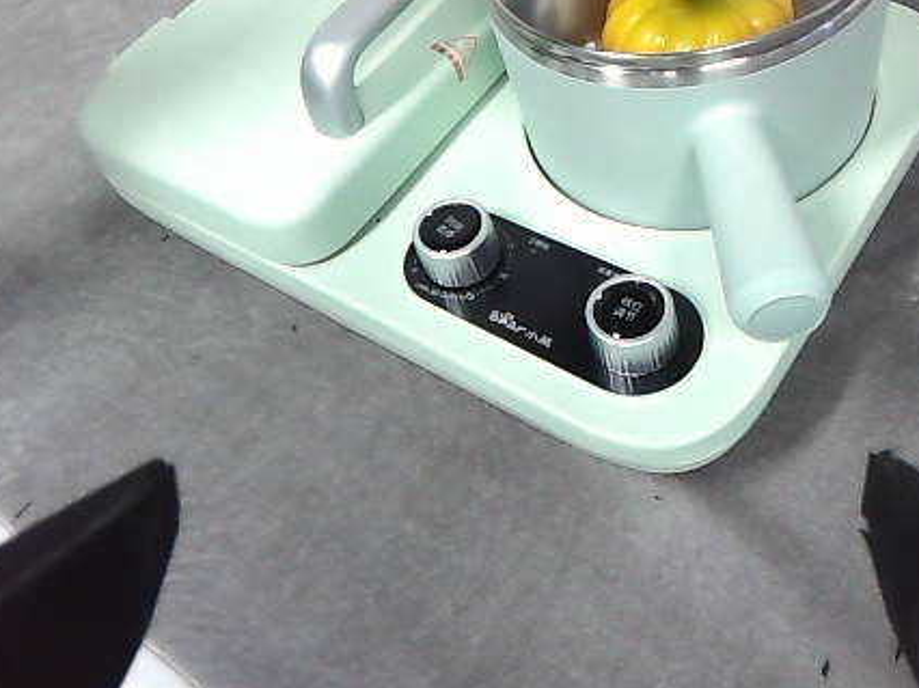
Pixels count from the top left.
Q: If a vertical line through the gripper splits the frame and I delete the piece holding the pumpkin near (x=700, y=7), is it the left or right piece that gets deleted?
A: right
Q: Which of the steamer near (x=646, y=132) or the pumpkin near (x=700, y=7) leaves more empty space between itself and the bottom of the image?
A: the pumpkin
